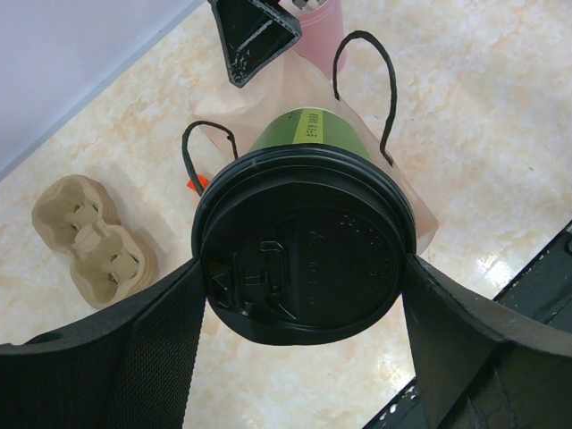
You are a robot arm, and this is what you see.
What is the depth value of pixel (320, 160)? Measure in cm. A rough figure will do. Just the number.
13
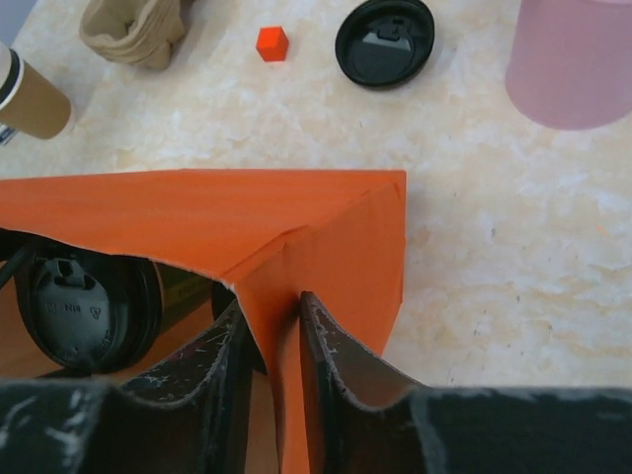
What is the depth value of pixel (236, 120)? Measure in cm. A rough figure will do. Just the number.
46
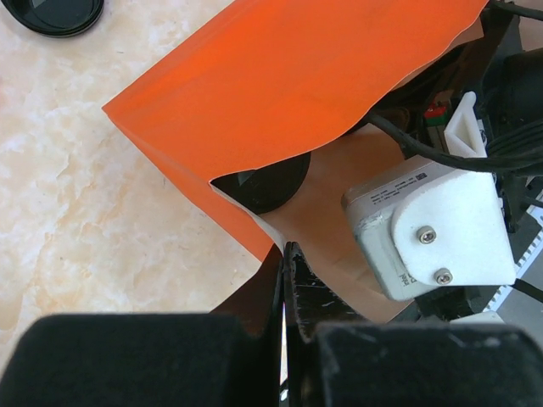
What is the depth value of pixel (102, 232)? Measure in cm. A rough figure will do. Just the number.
37
